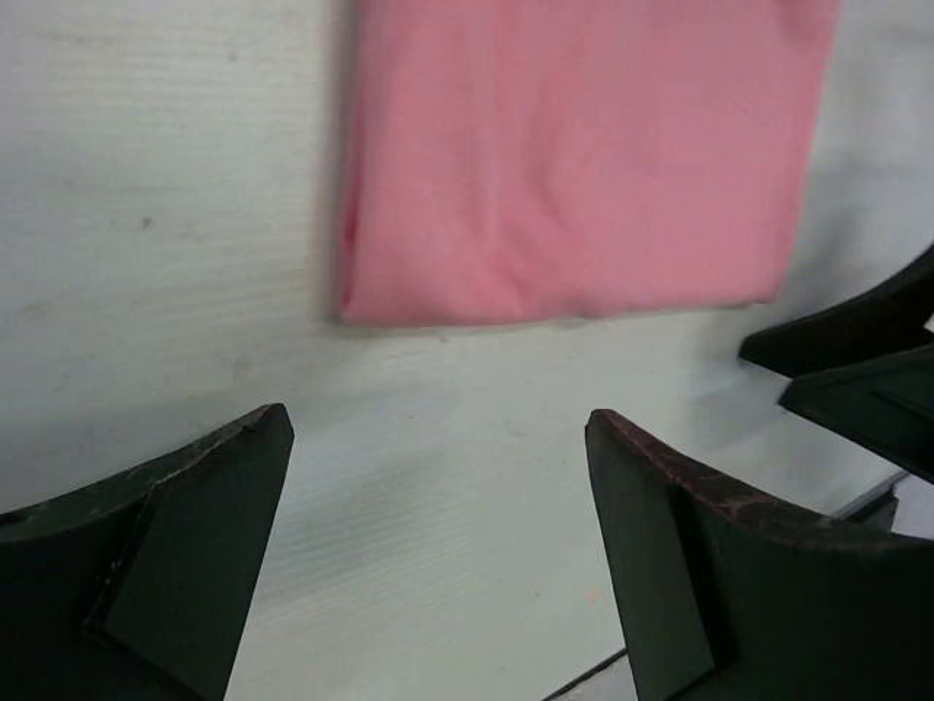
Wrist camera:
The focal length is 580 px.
### For this frame, decide whether the end effector is aligned with the pink cloth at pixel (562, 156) to within 2 centimetres. Return a boolean.
False

